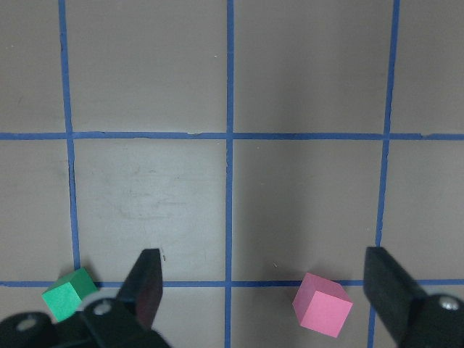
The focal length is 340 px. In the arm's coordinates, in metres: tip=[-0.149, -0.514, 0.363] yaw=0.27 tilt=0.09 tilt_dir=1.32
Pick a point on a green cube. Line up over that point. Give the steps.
Green cube: pixel (65, 295)
Where the gripper would land: (239, 168)
Offset right in the picture ≈ -0.255 m
Offset up in the picture ≈ -0.174 m
Picture right, in the arm's axes = (cos(yaw), sin(yaw)) = (cos(0.27), sin(0.27)) = (0.964, 0.267)
Picture up, in the arm's axes = (-sin(yaw), cos(yaw)) = (-0.267, 0.964)
Move = offset right * picture right + offset up * picture up = -0.255 * (0.964, 0.267) + (-0.174) * (-0.267, 0.964) = (-0.199, -0.236) m
New position = tip + move = (-0.149, -0.514) + (-0.199, -0.236) = (-0.348, -0.750) m
Distance to move = sqrt((-0.199)^2 + (-0.236)^2) = 0.309 m
Lined up to begin with (within 0.02 m)? 0.309 >= 0.02, so no
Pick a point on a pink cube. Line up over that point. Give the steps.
Pink cube: pixel (322, 304)
Where the gripper would land: (239, 168)
Offset right in the picture ≈ 0.116 m
Offset up in the picture ≈ -0.193 m
Picture right, in the arm's axes = (cos(yaw), sin(yaw)) = (cos(0.27), sin(0.27)) = (0.964, 0.267)
Picture up, in the arm's axes = (-sin(yaw), cos(yaw)) = (-0.267, 0.964)
Move = offset right * picture right + offset up * picture up = 0.116 * (0.964, 0.267) + (-0.193) * (-0.267, 0.964) = (0.163, -0.155) m
New position = tip + move = (-0.149, -0.514) + (0.163, -0.155) = (0.014, -0.669) m
Distance to move = sqrt(0.163^2 + (-0.155)^2) = 0.225 m
Lined up to begin with (within 0.02 m)? 0.225 >= 0.02, so no
